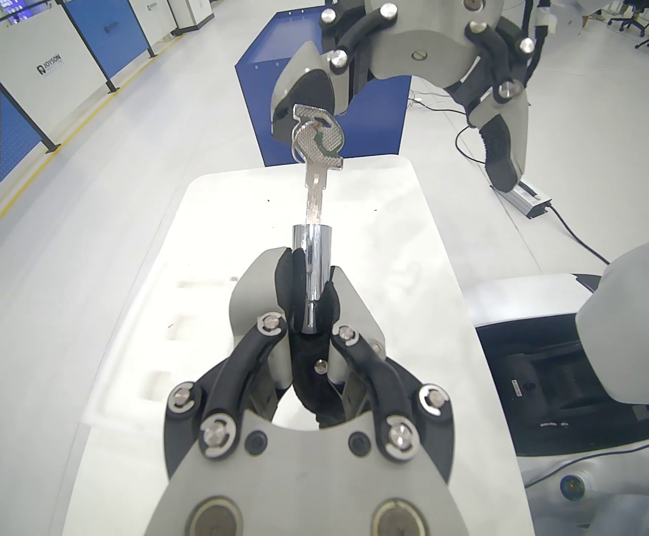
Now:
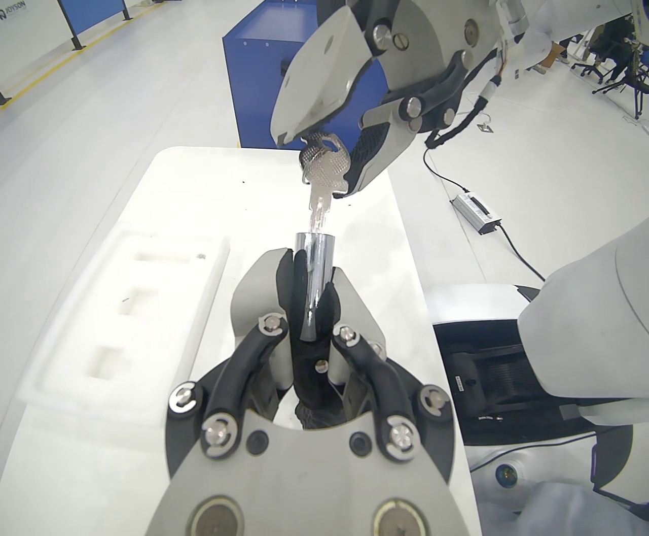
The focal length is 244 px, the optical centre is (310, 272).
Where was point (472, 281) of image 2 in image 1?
[525, 271]
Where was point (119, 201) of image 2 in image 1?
[163, 228]
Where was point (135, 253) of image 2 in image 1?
[176, 280]
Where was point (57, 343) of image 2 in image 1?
[114, 369]
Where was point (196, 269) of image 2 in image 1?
[230, 292]
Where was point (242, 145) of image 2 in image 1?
[266, 164]
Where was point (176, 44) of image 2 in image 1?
[199, 73]
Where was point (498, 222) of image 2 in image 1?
[548, 203]
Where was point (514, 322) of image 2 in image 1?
[573, 316]
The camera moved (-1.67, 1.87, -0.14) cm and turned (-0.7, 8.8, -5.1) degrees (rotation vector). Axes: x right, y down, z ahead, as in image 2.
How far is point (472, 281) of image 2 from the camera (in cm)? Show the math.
Match in image 1: (525, 271)
Lens distortion: too large to triangulate
Estimated depth ~ 120.5 cm
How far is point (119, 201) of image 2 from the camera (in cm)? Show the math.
Match in image 1: (163, 228)
Lens distortion: too large to triangulate
Estimated depth ~ 132.3 cm
